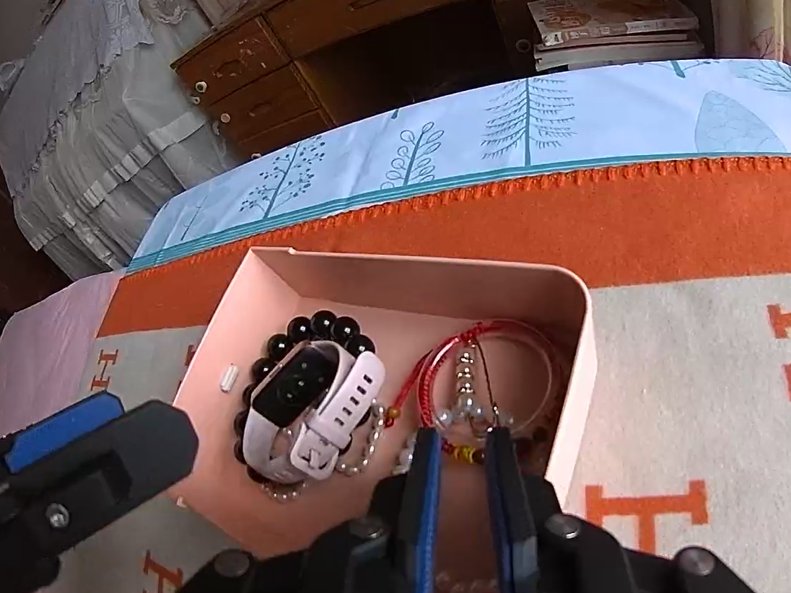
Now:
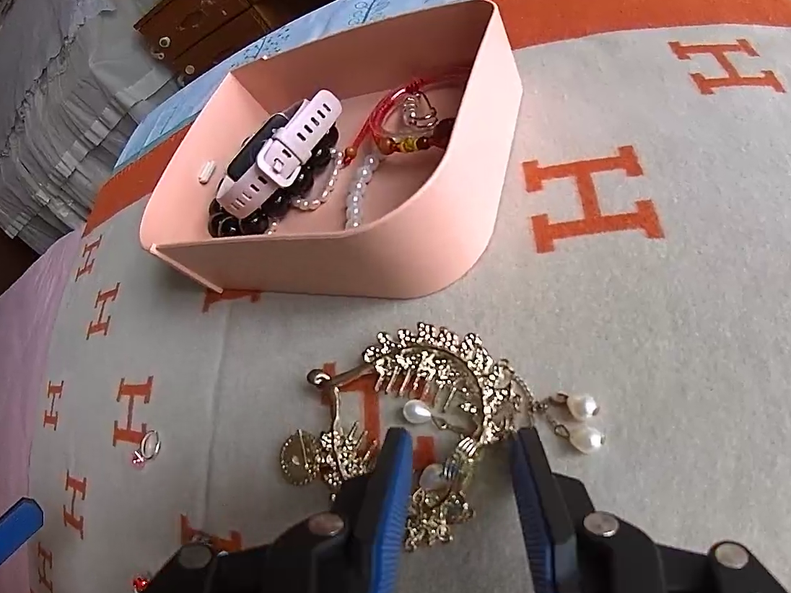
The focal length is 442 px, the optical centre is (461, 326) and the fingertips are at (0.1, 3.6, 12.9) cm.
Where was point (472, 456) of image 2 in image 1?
out of view
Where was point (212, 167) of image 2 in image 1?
[235, 372]
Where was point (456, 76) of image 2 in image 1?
[518, 331]
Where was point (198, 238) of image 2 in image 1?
[221, 475]
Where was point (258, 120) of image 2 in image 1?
[286, 312]
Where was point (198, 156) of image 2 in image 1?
[220, 354]
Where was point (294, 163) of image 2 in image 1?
[331, 451]
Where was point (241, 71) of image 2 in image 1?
[267, 254]
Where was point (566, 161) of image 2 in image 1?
[633, 494]
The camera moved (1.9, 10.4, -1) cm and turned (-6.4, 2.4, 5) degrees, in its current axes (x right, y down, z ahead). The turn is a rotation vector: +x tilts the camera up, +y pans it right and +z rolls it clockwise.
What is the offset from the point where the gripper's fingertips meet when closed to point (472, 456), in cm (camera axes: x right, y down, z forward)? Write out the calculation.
In image 1: out of view, so can't triangulate
Depth ≈ 12.9 cm
Right of the camera = (x - centre x) * depth / focal length = (472 - 461) * 12.9 / 442 = 0.3 cm
Down from the camera = (y - centre y) * depth / focal length = (456 - 326) * 12.9 / 442 = 3.8 cm
From the fingertips = (right, down, depth) - fingertips = (0.3, 3.8, 12.9) - (0.1, 3.6, 12.9) = (0.2, 0.2, 0.0) cm
If I closed now, would that point be between the fingertips? yes
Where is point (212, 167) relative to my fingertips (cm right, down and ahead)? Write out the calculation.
In image 1: (235, 372)
Lens distortion: too large to triangulate
Depth ≈ 21.2 cm
Right of the camera ≈ -14.2 cm
Down from the camera ≈ -9.1 cm
From the fingertips = (right, down, depth) - fingertips = (-14.2, -9.1, 21.2) - (0.1, 3.6, 12.9) = (-14.3, -12.7, 8.3) cm
If I closed now, would that point be between the fingertips? no
